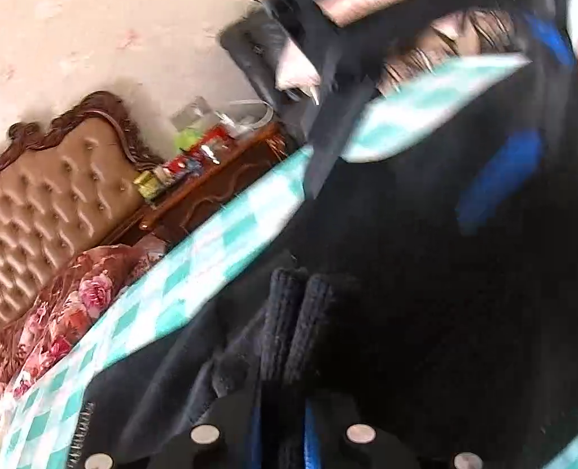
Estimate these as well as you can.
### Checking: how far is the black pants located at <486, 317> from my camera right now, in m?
0.146 metres

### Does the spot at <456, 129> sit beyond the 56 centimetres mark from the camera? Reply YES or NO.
NO

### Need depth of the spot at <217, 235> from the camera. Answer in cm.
50.4 centimetres

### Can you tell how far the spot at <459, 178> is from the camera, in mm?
229 millimetres

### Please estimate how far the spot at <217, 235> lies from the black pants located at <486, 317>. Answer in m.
0.412 metres

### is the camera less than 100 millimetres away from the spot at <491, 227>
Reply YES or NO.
NO

